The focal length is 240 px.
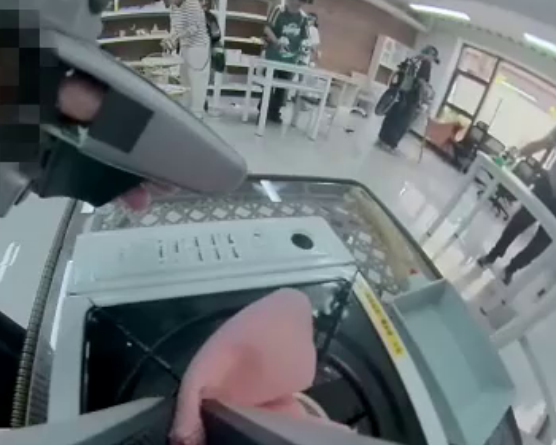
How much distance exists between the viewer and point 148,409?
0.210 ft

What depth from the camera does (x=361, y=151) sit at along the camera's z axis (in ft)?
10.51

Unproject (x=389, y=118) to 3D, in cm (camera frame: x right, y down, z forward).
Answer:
(159.0, -145.5, 342.0)

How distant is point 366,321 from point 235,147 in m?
2.37

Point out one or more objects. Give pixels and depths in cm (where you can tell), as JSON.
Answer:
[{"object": "portable stove", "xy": [200, 248], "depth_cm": 19.1}, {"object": "yellow label strip", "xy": [386, 328], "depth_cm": 19.0}, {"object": "pink cloth", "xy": [247, 358]}]

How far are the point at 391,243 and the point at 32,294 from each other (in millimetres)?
1443

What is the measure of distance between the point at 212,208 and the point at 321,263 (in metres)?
0.24

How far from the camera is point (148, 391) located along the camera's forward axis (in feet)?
0.31

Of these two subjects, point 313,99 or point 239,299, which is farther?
point 313,99

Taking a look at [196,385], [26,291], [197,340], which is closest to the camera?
[196,385]

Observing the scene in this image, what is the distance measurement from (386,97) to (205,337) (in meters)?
3.93

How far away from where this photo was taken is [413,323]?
0.31 m

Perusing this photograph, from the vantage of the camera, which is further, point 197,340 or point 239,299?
point 239,299

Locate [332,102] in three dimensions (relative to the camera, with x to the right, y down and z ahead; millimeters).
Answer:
(784, -1603, 3319)

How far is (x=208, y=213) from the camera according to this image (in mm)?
392

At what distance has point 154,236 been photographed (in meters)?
0.19

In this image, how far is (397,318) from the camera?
0.27m

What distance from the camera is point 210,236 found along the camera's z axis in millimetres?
207
